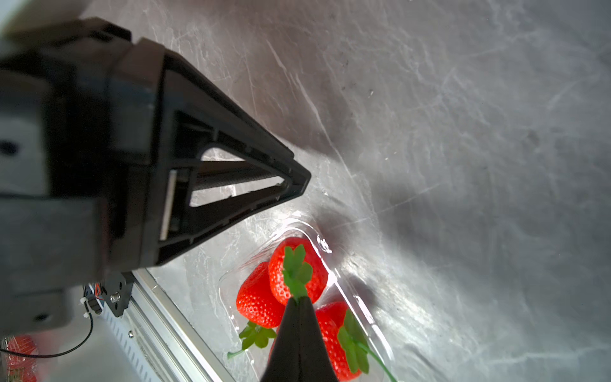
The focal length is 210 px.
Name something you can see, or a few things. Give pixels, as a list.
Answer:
- strawberry (296, 267)

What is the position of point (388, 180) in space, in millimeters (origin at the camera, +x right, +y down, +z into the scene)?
(58, -4, 138)

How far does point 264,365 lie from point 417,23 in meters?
0.27

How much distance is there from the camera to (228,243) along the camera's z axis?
20.6 cm

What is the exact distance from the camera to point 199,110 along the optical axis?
0.06 metres

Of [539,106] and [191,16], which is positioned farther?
[191,16]

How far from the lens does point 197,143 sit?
0.233 feet

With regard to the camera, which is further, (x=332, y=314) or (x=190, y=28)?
(x=190, y=28)

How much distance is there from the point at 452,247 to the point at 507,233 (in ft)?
0.09

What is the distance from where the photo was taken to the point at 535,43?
0.10 metres

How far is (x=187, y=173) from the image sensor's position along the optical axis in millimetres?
79

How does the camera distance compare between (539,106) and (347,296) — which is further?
(347,296)

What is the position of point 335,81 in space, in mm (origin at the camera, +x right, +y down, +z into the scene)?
(26, -69, 151)

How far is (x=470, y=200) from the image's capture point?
119mm

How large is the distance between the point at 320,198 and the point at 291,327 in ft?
0.31

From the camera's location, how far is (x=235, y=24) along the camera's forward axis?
18.8cm

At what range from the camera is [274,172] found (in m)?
0.10

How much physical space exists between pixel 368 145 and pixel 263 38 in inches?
4.75
